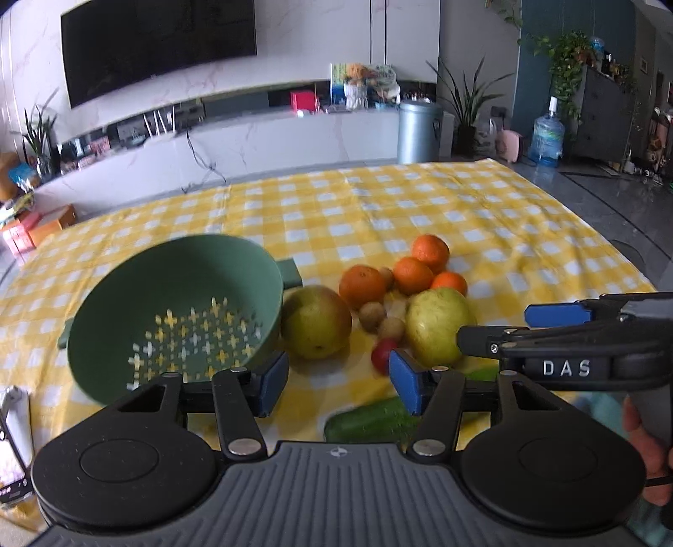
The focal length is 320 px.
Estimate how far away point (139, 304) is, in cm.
26.0
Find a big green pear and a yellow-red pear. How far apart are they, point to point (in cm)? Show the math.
Big green pear: pixel (440, 326), depth ≈ 22.8 cm
Yellow-red pear: pixel (316, 326), depth ≈ 23.0 cm
Difference in the image plane ≈ 9.3 cm
Depth difference = 23.0 - 22.8 = 0.2 cm
Distance = sqrt(difference in the image plane^2 + depth difference^2) = sqrt(9.3^2 + 0.2^2) = 9.3 cm
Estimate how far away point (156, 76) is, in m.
1.271
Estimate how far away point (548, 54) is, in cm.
155.6
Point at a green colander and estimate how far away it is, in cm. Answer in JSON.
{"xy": [177, 319], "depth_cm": 28.3}
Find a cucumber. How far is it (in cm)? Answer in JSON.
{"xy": [370, 418], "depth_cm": 19.5}
